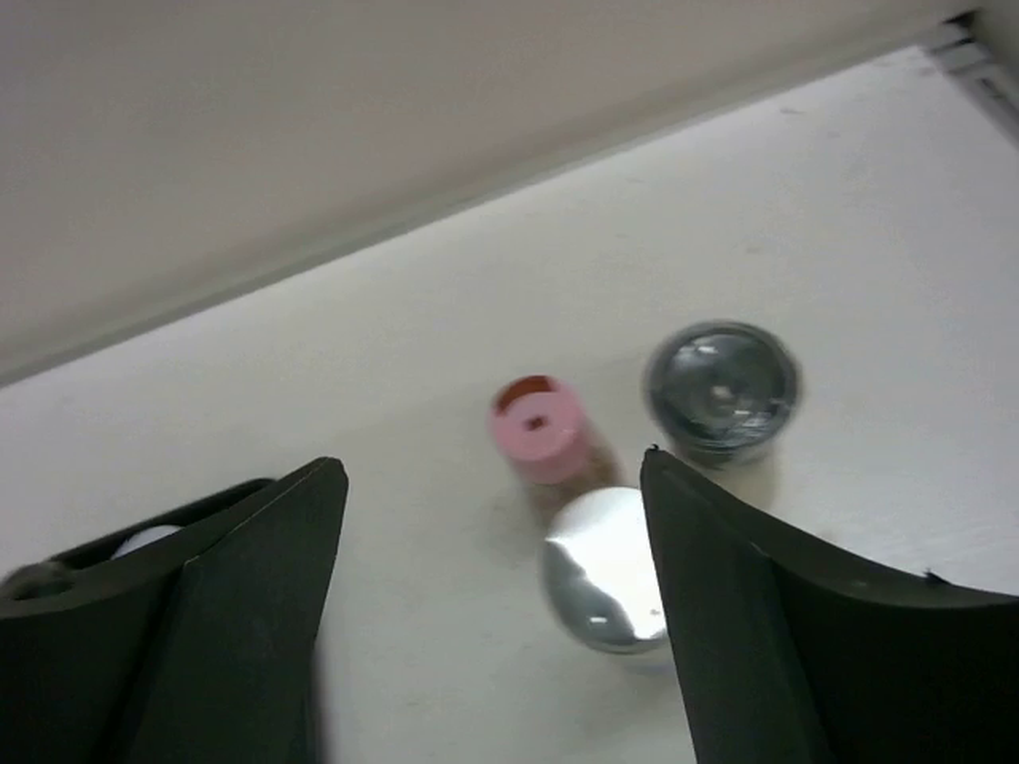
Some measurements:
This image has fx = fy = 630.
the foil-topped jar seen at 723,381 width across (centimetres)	6
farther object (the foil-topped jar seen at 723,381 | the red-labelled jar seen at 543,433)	red-labelled jar
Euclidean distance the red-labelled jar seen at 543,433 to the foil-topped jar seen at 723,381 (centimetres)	9
